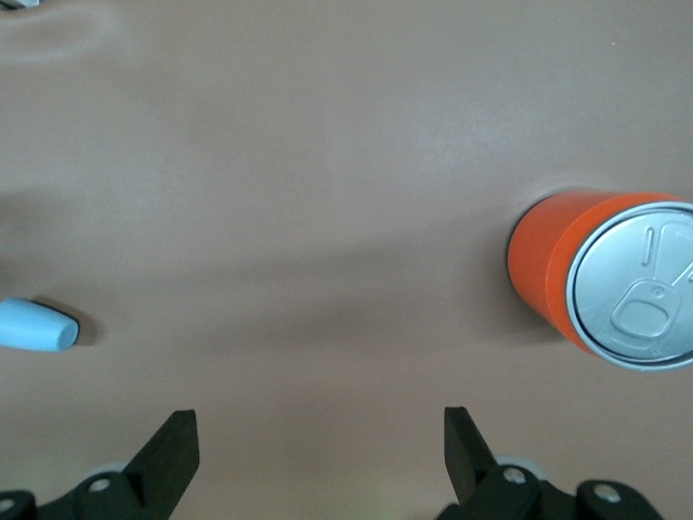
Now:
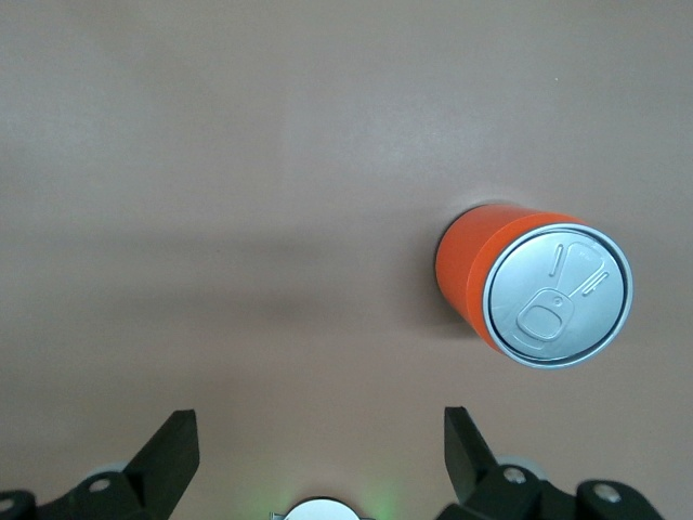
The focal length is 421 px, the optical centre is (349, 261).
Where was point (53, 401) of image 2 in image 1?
hidden
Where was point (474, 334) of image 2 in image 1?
[564, 339]
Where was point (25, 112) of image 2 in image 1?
[100, 187]
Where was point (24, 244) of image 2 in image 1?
[114, 305]
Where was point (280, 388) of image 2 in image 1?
[365, 415]
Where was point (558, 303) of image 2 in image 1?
[659, 295]
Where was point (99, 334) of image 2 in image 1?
[187, 380]
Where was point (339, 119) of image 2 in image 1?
[382, 136]
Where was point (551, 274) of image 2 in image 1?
[645, 263]
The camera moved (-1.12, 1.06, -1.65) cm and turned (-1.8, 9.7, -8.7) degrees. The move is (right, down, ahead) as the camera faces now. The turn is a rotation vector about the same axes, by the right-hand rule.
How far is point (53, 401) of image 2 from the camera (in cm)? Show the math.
In image 1: hidden, so can't triangulate
Depth by eye ≈ 69.0 cm
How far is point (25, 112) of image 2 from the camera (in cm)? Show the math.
In image 1: (100, 187)
Lens distortion: small
With the camera's turn undone = (100, 187) rotated by (1.8, -9.7, 8.7) degrees = (8, 115)
Parallax in x = 8 - 25 = -17 px
Pixels from centre = 8 - 349 = -341 px
Depth = (focal length · move right - pixels from centre · move ahead) / parallax = (421 · (-1.12) - (-341) · (-1.65)) / (-17) = (-471.52 - 562.65) / (-17) = -1034.17 / (-17) = 60.8 cm
